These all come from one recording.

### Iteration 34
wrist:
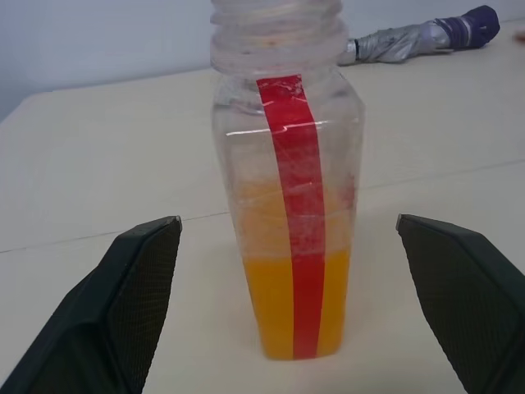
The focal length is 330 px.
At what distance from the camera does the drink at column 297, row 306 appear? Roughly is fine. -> 13 centimetres
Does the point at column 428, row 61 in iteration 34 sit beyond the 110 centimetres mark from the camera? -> no

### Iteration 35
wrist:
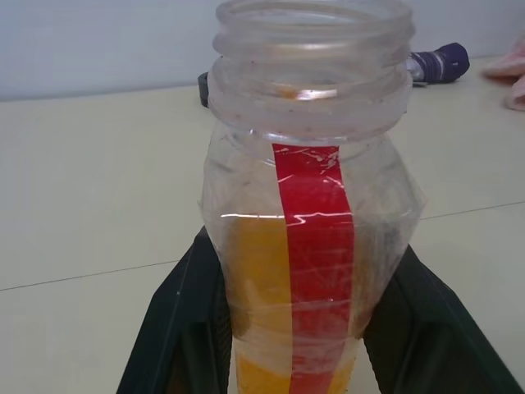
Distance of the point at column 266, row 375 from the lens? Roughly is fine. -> 8 centimetres
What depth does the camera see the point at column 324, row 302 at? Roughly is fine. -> 6 centimetres
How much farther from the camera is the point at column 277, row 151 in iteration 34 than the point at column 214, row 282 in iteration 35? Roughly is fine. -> 3 centimetres
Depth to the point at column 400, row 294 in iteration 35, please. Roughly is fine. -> 6 centimetres
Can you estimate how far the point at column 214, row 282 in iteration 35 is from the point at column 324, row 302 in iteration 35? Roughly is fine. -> 2 centimetres
